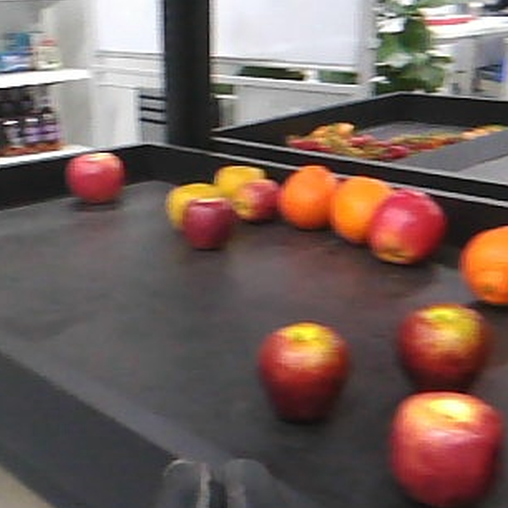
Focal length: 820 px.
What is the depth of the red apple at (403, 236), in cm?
105.0
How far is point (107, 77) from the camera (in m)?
3.008
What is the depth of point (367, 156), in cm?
165.4
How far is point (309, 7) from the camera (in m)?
2.132
